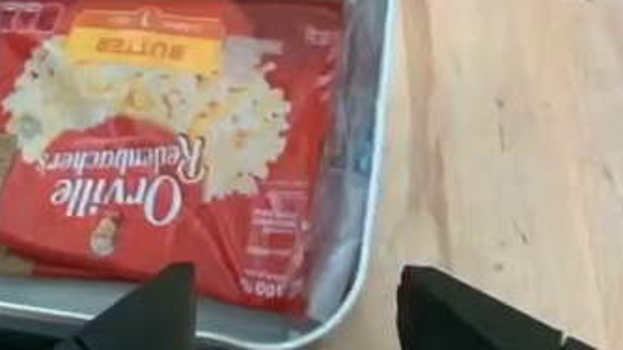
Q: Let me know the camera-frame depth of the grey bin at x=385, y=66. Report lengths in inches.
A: The depth is 6.3 in.
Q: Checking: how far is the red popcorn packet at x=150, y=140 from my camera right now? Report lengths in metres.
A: Around 0.205 m.
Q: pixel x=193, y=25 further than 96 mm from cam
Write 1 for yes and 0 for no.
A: 1
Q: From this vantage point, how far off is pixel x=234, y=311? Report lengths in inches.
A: Around 7.6 in.
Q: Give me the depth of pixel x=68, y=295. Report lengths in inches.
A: Maybe 8.5 in.
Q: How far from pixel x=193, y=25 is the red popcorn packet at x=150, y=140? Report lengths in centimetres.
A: About 4.4 cm.
